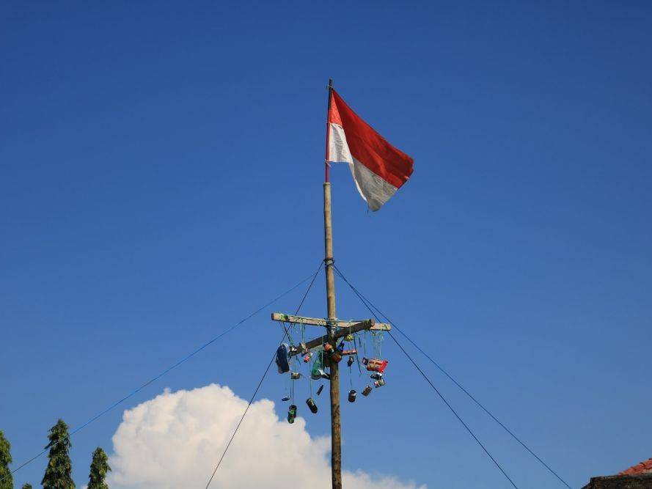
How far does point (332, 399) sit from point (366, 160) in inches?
279

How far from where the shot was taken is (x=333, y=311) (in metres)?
19.8

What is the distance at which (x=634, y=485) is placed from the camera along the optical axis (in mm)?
20957

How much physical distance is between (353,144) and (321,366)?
21.4 ft

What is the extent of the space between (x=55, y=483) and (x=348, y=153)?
26206mm

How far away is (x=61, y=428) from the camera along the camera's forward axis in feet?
131

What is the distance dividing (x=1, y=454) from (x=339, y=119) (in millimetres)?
23437

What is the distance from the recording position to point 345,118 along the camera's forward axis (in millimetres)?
22609

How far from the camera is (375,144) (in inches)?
890

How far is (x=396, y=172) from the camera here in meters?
22.4

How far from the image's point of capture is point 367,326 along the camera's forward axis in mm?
19344

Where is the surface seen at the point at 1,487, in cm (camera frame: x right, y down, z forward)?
(-1411, 1055, 3450)

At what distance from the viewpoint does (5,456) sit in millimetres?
35464

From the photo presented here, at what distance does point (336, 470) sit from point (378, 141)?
9.33m

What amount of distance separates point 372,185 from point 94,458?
25.6 meters

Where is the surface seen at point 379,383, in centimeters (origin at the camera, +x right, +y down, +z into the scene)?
(137, 355, 2036)

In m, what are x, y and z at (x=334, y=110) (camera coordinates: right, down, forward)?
(0.23, -3.83, 22.62)

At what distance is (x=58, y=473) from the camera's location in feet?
129
